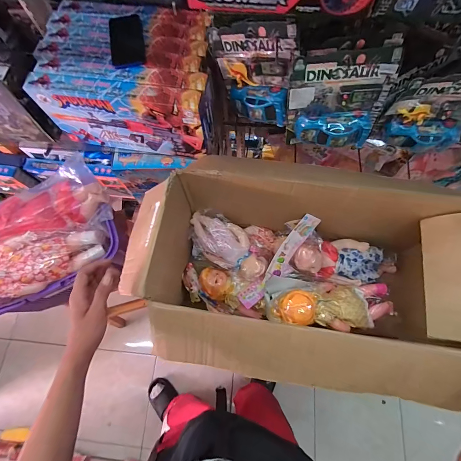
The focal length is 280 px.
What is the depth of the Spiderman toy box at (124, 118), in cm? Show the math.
Opposite edges: (24, 91), (200, 119)
Physical span ≈ 44.2 cm
Span in the image = sqrt((200 - 24)^2 + (119 - 91)^2) = 178 px
Depth = focal length * physical span / span in the image = 280 * 44.2 / 178 = 69.5 cm
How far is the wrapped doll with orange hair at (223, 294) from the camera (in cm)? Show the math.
Opposite edges: (182, 277), (264, 308)
Physical span ≈ 24.9 cm
Span in the image = sqrt((264 - 182)^2 + (308 - 277)^2) = 88 px
Depth = focal length * physical span / span in the image = 280 * 24.9 / 88 = 79.2 cm
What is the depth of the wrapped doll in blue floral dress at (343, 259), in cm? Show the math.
Opposite edges: (295, 252), (396, 268)
Physical span ≈ 29.1 cm
Span in the image = sqrt((396 - 295)^2 + (268 - 252)^2) = 102 px
Depth = focal length * physical span / span in the image = 280 * 29.1 / 102 = 79.9 cm
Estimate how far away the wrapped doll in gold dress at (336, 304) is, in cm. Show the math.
Opposite edges: (265, 301), (393, 309)
Physical span ≈ 34.4 cm
Span in the image = sqrt((393 - 265)^2 + (309 - 301)^2) = 128 px
Depth = focal length * physical span / span in the image = 280 * 34.4 / 128 = 75.2 cm
